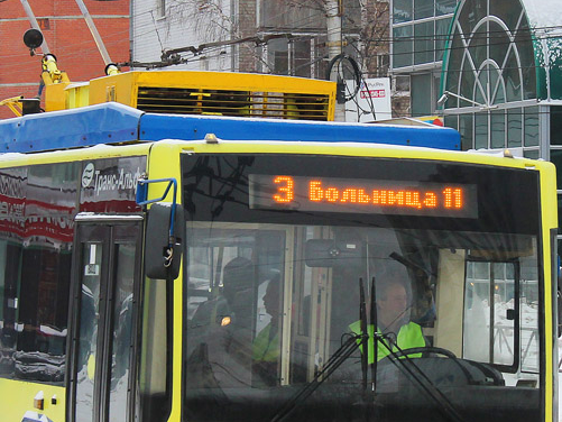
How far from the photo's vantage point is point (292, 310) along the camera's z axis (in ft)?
28.7

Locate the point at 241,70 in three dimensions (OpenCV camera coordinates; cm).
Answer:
(-129, -461, 5630)

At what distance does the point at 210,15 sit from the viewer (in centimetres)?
5675

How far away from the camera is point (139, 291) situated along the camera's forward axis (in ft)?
29.0

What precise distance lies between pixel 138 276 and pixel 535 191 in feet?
7.38

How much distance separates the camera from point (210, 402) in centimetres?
860

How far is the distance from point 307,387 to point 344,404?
0.21 metres

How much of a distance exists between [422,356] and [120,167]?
1936mm

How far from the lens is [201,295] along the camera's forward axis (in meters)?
8.72

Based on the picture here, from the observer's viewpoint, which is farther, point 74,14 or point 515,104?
point 74,14

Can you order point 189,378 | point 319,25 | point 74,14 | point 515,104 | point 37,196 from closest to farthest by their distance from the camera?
point 189,378
point 37,196
point 515,104
point 319,25
point 74,14

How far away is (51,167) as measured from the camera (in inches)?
409

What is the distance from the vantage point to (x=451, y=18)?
46.8 m

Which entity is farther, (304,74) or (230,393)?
(304,74)

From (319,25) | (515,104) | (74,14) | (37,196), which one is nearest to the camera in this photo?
(37,196)

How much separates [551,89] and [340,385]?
3513 cm

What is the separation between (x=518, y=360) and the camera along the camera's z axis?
9150 millimetres

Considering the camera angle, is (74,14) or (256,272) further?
(74,14)

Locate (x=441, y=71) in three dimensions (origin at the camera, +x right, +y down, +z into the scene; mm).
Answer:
(4574, -3980, 48976)

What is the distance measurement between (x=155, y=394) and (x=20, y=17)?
218 ft

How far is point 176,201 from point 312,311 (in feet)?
2.93

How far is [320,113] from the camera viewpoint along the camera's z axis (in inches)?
508

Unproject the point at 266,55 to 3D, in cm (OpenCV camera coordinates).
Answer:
(-48, -513, 5675)
